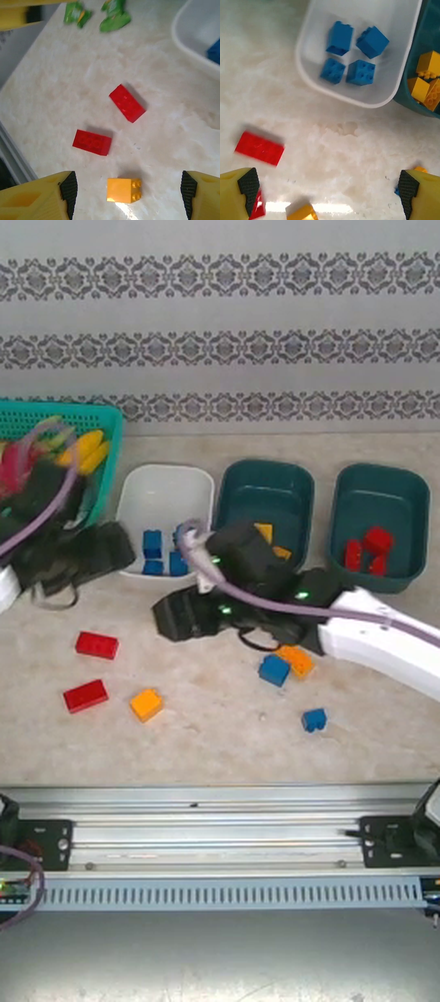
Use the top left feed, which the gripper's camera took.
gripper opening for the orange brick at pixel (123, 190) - 3 cm
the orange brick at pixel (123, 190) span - 5 cm
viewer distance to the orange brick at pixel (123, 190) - 25 cm
